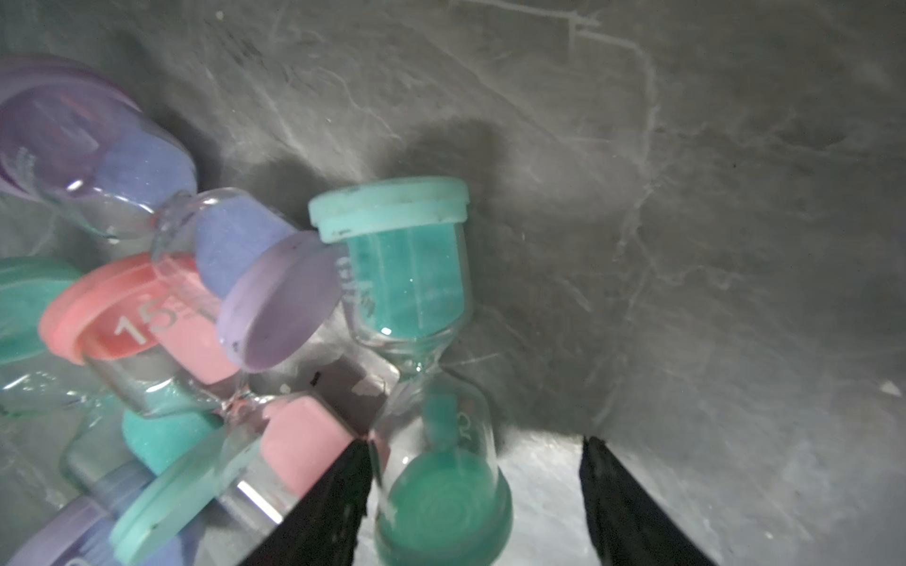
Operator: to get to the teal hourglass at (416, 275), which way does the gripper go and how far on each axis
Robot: 1.8 centimeters to the left, 4.8 centimeters up and 1.9 centimeters forward in the gripper frame.
